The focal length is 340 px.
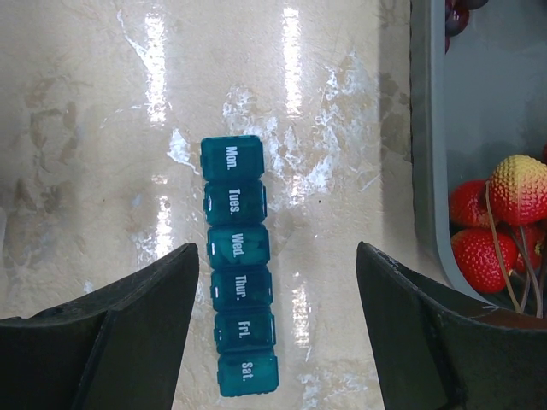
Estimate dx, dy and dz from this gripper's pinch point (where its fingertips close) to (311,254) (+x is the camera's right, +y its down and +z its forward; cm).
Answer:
(2.4, 1.5, 9.7)

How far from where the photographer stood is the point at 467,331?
0.06 metres

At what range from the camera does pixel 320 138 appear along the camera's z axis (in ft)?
0.80

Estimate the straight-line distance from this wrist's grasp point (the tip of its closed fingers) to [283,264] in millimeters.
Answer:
98

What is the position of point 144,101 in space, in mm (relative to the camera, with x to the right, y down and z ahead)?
(-95, -76, 234)

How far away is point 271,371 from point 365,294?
0.400ft

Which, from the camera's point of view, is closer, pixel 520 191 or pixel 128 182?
pixel 520 191

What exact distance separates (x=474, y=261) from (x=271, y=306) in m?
0.14

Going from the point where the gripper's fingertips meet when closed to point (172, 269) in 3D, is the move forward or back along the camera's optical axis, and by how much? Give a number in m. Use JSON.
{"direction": "back", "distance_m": 0.037}

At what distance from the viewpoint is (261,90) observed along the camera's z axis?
23.9 cm

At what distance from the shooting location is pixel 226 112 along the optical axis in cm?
23.8

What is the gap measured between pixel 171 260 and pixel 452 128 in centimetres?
22.5

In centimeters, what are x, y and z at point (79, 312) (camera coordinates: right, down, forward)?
(-4.4, 2.3, 7.4)

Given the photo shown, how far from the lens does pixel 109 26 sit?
9.06 inches

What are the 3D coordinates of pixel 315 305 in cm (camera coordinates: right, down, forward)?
(2.6, 7.0, 24.8)

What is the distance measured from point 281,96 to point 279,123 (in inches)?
0.77

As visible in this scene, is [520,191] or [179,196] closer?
[520,191]

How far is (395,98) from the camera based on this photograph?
0.809ft

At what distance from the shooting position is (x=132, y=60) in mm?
232

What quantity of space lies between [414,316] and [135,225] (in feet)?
0.67

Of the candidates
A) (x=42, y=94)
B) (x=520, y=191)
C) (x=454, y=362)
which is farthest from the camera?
(x=42, y=94)

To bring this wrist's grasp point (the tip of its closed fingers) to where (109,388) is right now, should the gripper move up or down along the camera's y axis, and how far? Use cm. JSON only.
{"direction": "down", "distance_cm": 2.1}

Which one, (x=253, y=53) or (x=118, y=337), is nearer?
(x=118, y=337)

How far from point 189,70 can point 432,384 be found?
23.3cm

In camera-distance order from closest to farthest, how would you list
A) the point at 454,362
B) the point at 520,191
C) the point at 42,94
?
1. the point at 454,362
2. the point at 520,191
3. the point at 42,94

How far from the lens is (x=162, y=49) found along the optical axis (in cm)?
23.3

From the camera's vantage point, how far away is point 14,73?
22.7 cm
